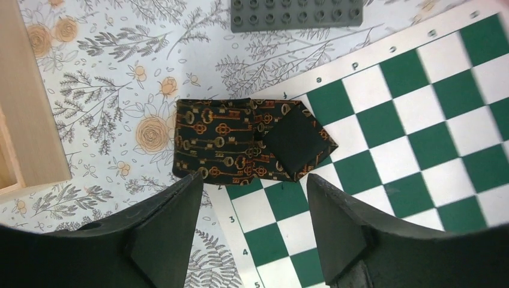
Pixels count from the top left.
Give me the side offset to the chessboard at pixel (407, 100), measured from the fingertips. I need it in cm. Right: 14.7 cm
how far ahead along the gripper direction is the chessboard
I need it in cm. About 11.0 cm
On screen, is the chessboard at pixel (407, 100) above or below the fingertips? Above
